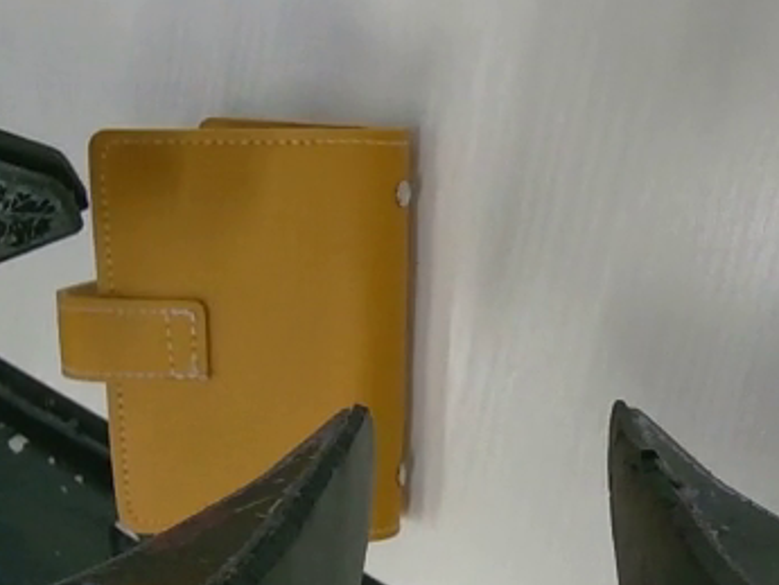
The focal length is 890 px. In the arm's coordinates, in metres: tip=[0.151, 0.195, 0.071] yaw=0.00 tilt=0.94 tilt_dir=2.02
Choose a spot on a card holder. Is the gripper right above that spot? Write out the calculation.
Card holder: at (244, 308)
Going straight down, the gripper lands at: (629, 381)
Offset right in the image ~ -0.088 m
Offset up in the image ~ 0.014 m
Image right, in the arm's axes = (cos(yaw), sin(yaw)) = (cos(0.00), sin(0.00)) = (1.000, 0.000)
Image up, in the arm's axes = (-sin(yaw), cos(yaw)) = (0.000, 1.000)
Move = offset right * image right + offset up * image up = -0.088 * (1.000, 0.000) + 0.014 * (0.000, 1.000) = (-0.088, 0.014) m
Goal = tip + move = (0.151, 0.195) + (-0.088, 0.014) = (0.063, 0.209) m
Length of the move = sqrt((-0.088)**2 + 0.014**2) = 0.089 m
Lined up (within 0.02 m)? 0.089 >= 0.02, so no
